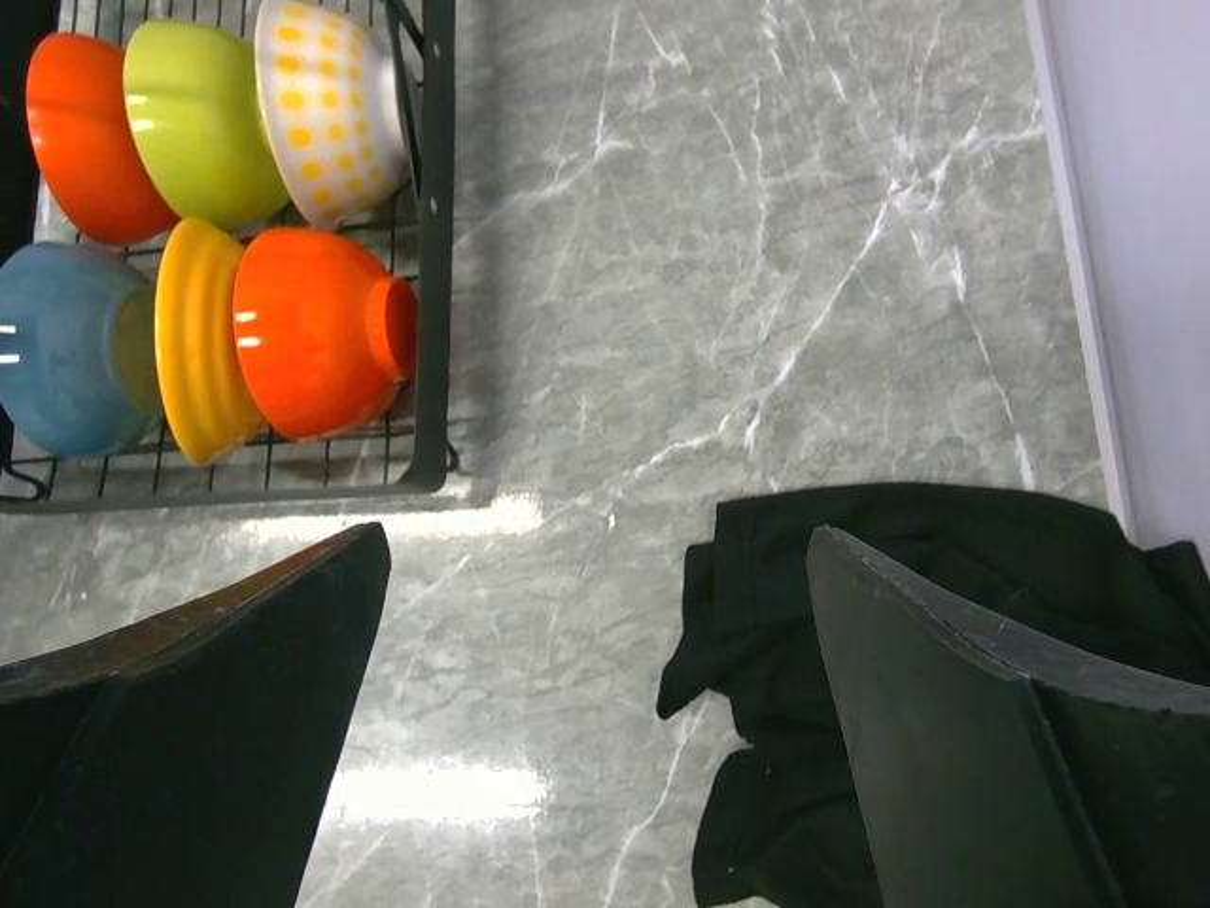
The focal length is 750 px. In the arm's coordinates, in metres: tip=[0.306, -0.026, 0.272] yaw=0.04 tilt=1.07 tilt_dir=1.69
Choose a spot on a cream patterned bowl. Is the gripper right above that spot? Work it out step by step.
Cream patterned bowl: pixel (326, 76)
Going straight down, the gripper lands at: (685, 571)
Offset right in the picture ≈ -0.162 m
Offset up in the picture ≈ 0.234 m
Picture right, in the arm's axes = (cos(yaw), sin(yaw)) = (cos(0.04), sin(0.04)) = (0.999, 0.040)
Picture up, in the arm's axes = (-sin(yaw), cos(yaw)) = (-0.040, 0.999)
Move = offset right × picture right + offset up × picture up = -0.162 × (0.999, 0.040) + 0.234 × (-0.040, 0.999) = (-0.171, 0.227) m
Goal = tip + move = (0.306, -0.026) + (-0.171, 0.227) = (0.135, 0.201) m
Distance to move = √((-0.171)² + 0.227²) = 0.284 m
Lined up (within 0.02 m)? 0.284 ≥ 0.02, so no
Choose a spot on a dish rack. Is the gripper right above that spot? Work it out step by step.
Dish rack: pixel (384, 462)
Going straight down, the gripper lands at: (685, 571)
Offset right in the picture ≈ -0.177 m
Offset up in the picture ≈ 0.064 m
Picture right, in the arm's axes = (cos(yaw), sin(yaw)) = (cos(0.04), sin(0.04)) = (0.999, 0.040)
Picture up, in the arm's axes = (-sin(yaw), cos(yaw)) = (-0.040, 0.999)
Move = offset right × picture right + offset up × picture up = -0.177 × (0.999, 0.040) + 0.064 × (-0.040, 0.999) = (-0.179, 0.057) m
Goal = tip + move = (0.306, -0.026) + (-0.179, 0.057) = (0.127, 0.031) m
Distance to move = √((-0.179)² + 0.057²) = 0.188 m
Lined up (within 0.02 m)? 0.188 ≥ 0.02, so no
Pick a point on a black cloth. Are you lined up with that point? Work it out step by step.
Black cloth: pixel (1048, 562)
Going straight down, the gripper lands at: (685, 571)
Offset right in the picture ≈ 0.178 m
Offset up in the picture ≈ 0.003 m
Picture right, in the arm's axes = (cos(yaw), sin(yaw)) = (cos(0.04), sin(0.04)) = (0.999, 0.040)
Picture up, in the arm's axes = (-sin(yaw), cos(yaw)) = (-0.040, 0.999)
Move = offset right × picture right + offset up × picture up = 0.178 × (0.999, 0.040) + 0.003 × (-0.040, 0.999) = (0.178, 0.010) m
Goal = tip + move = (0.306, -0.026) + (0.178, 0.010) = (0.484, -0.016) m
Distance to move = √(0.178² + 0.010²) = 0.178 m
Lined up (within 0.02 m)? 0.178 ≥ 0.02, so no
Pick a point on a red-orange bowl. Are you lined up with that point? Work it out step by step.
Red-orange bowl: pixel (86, 152)
Going straight down, the gripper lands at: (685, 571)
Offset right in the picture ≈ -0.300 m
Offset up in the picture ≈ 0.213 m
Picture right, in the arm's axes = (cos(yaw), sin(yaw)) = (cos(0.04), sin(0.04)) = (0.999, 0.040)
Picture up, in the arm's axes = (-sin(yaw), cos(yaw)) = (-0.040, 0.999)
Move = offset right × picture right + offset up × picture up = -0.300 × (0.999, 0.040) + 0.213 × (-0.040, 0.999) = (-0.308, 0.201) m
Goal = tip + move = (0.306, -0.026) + (-0.308, 0.201) = (-0.002, 0.175) m
Distance to move = √((-0.308)² + 0.201²) = 0.368 m
Lined up (within 0.02 m)? 0.368 ≥ 0.02, so no
